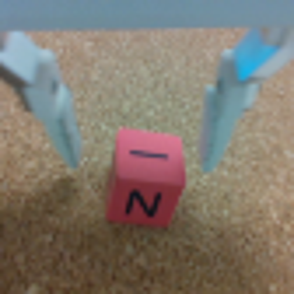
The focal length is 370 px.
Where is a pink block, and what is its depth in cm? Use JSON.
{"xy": [148, 183], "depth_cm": 17.1}
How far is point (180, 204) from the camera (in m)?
0.210
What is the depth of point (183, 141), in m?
0.248
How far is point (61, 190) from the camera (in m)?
0.200
